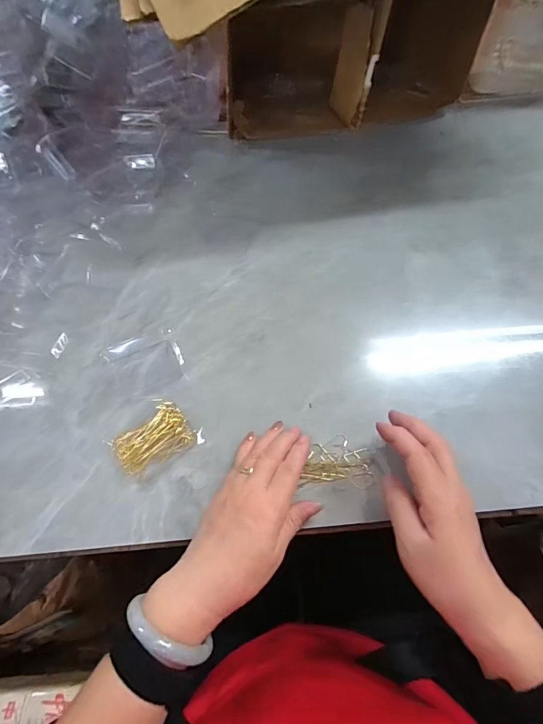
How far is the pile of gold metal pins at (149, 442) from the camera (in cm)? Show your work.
Edges: (117, 460), (186, 418)
Real size: about 7.8 cm
Size in pixels = sqrt((186 - 117)^2 + (460 - 418)^2) = 81 px
Focal length: about 380 px
Depth = focal length * real size / size in pixels = 380 * 7.8 / 81 = 36.6 cm
